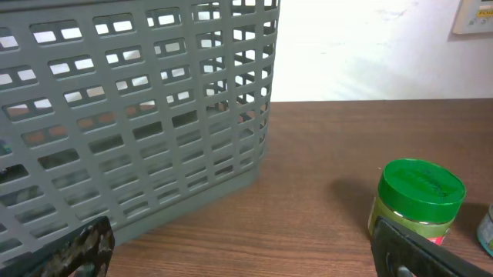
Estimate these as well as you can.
* **the green-lidded jar at (416, 202) side relative to gripper (left/right):** right
* **jaw tips to the green-lidded jar at (416, 202) forward along the approach axis:** 10.2 cm
